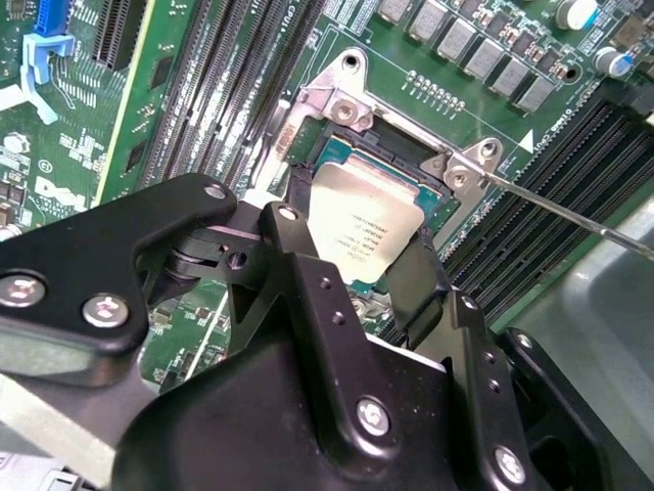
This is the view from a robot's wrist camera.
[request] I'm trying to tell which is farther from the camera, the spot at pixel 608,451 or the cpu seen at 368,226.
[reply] the cpu seen at 368,226
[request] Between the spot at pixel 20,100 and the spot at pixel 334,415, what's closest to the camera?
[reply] the spot at pixel 334,415
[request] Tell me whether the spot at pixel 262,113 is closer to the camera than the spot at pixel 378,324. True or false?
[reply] true
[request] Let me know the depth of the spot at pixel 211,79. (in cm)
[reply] 12.9cm
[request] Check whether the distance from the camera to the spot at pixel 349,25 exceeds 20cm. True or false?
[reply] false
